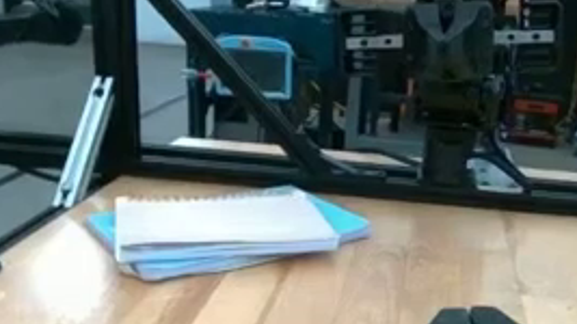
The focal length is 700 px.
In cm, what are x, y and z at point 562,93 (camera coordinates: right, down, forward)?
(150.3, -37.6, 366.8)

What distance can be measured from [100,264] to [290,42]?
229.8cm

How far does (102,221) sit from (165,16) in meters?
0.228

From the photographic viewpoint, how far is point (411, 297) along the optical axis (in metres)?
0.521

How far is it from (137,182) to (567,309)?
1.541 ft

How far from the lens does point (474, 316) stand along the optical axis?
9.6cm

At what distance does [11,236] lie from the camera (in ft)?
2.046

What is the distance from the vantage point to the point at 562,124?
3728 millimetres

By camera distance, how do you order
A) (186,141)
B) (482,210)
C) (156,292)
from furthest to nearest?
(186,141)
(482,210)
(156,292)

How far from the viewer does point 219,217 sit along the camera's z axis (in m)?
0.621

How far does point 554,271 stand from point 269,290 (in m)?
0.244

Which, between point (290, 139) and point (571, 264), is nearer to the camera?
point (571, 264)

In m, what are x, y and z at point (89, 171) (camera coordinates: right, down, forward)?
(-0.195, 0.012, 0.740)

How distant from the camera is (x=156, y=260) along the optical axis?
0.549 m

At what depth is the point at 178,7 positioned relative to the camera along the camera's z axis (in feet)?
2.445

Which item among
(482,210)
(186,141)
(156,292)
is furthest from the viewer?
(186,141)

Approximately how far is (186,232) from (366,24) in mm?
233

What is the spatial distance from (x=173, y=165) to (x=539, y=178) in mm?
419

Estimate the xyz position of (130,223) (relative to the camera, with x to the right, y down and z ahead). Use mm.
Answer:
(-127, 52, 601)

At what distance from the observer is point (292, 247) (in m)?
0.579

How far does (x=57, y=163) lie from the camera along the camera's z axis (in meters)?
0.819

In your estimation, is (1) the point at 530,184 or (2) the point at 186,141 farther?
(2) the point at 186,141
